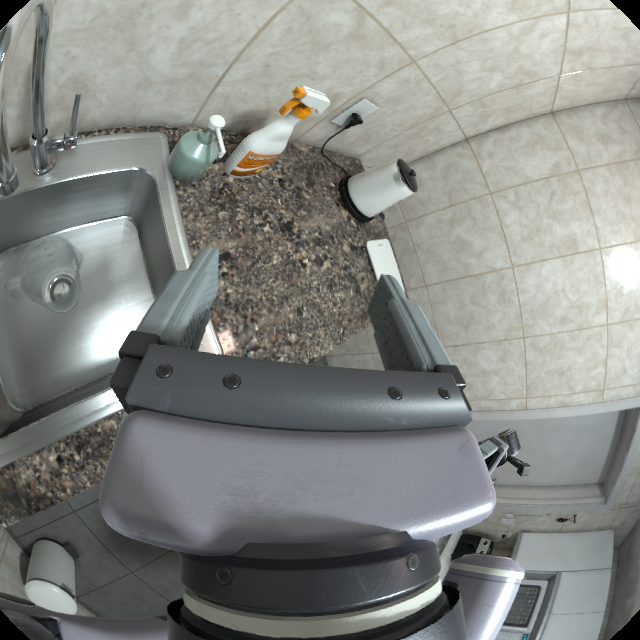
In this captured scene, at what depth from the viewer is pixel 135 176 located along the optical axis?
365mm

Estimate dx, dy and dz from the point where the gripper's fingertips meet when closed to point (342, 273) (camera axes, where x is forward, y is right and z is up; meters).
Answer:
(0.574, 0.076, 0.108)

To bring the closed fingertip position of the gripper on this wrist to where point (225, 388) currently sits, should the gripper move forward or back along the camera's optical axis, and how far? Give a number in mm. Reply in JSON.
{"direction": "back", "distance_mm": 94}

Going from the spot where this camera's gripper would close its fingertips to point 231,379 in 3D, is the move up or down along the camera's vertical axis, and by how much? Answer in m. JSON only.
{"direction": "down", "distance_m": 0.038}

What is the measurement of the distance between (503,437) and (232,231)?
0.763 m

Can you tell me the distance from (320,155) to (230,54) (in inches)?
20.05

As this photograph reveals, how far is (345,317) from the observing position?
70.7cm

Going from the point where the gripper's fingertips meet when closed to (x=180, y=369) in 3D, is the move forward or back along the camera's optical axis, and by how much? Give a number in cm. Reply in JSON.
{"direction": "back", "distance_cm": 9.3}

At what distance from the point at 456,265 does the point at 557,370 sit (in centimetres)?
75.0

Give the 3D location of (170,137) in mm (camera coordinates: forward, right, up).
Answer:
(396, -320, 391)

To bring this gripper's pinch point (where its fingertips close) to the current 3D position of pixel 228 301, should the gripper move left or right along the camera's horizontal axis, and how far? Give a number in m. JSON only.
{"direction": "left", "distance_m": 0.161}

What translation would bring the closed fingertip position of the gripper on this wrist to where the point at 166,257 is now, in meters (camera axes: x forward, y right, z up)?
(0.264, -0.272, 0.092)

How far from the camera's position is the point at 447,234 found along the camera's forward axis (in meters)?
1.090

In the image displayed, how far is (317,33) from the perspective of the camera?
0.867 feet

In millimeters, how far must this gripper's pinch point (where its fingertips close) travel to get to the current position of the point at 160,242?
416

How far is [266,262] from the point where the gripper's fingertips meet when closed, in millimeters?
421

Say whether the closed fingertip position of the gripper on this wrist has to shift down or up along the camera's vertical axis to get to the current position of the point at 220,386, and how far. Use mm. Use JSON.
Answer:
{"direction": "down", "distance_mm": 39}

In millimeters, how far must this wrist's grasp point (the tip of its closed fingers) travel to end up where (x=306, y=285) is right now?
474

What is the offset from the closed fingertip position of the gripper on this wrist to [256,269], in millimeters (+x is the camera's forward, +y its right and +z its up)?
(375, -120, 82)

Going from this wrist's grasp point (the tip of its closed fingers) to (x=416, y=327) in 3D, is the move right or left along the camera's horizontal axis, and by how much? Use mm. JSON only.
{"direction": "right", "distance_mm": 57}
